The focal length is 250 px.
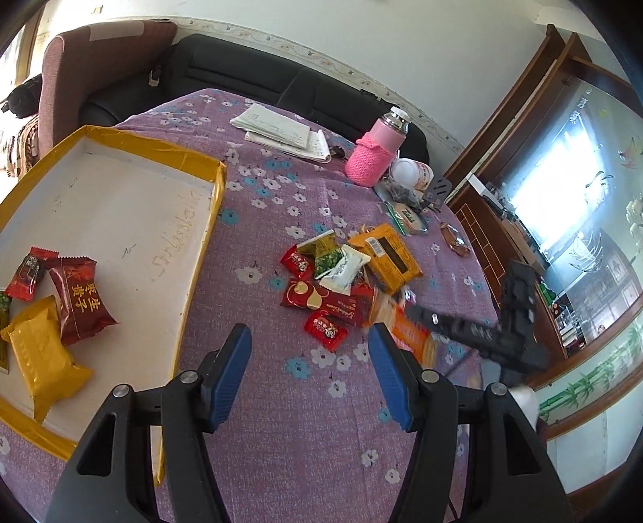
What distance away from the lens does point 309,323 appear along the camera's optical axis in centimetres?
23.8

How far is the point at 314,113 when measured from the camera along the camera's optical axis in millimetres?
1268

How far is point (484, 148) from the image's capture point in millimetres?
1295

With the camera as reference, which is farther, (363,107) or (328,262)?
(363,107)

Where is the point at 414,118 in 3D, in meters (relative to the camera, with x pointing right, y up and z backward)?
(0.773, 1.070, -1.485)

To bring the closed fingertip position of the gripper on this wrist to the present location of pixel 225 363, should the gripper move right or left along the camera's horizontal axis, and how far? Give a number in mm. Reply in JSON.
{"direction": "left", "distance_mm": 34}

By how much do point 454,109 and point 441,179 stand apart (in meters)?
1.54

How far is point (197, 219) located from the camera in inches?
10.02

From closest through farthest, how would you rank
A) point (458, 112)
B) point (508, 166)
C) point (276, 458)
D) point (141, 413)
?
point (141, 413) → point (276, 458) → point (508, 166) → point (458, 112)

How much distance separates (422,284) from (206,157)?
0.38 meters

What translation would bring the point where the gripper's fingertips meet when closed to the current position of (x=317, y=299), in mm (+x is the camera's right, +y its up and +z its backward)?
(8, -1, -119)

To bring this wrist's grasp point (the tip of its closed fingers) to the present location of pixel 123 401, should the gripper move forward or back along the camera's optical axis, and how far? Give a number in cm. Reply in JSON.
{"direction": "back", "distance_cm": 7.4}

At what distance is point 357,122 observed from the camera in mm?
1346

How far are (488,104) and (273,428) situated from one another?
2.30m

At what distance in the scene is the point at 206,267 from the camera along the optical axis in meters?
0.23

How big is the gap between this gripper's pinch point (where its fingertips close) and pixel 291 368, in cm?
10.0

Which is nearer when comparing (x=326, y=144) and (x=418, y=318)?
(x=418, y=318)

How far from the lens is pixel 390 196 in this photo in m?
0.53

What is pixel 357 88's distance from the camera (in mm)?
1364

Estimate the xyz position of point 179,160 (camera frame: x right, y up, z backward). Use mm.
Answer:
(-165, 130, -262)

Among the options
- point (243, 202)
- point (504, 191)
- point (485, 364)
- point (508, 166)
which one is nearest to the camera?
point (485, 364)

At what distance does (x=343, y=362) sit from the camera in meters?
0.24

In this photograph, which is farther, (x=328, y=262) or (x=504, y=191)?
(x=504, y=191)

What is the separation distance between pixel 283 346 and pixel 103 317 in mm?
157

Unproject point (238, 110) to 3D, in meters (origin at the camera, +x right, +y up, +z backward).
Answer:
(-0.175, 0.376, -0.507)

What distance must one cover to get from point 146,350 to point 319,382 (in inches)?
6.04

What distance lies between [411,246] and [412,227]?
5.6 centimetres
